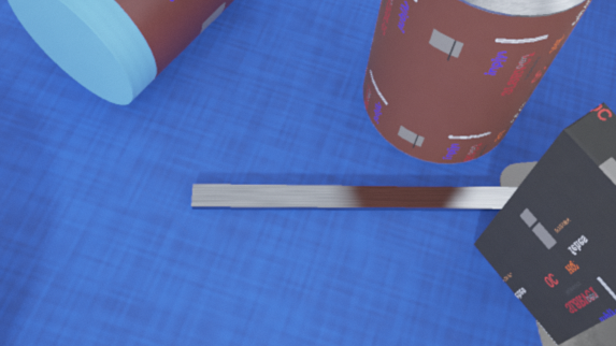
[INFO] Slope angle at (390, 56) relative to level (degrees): 90
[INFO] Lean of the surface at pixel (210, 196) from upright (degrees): 90
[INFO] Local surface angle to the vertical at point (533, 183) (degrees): 0
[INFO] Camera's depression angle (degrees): 63
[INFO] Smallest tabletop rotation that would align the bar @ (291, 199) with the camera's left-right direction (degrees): 1
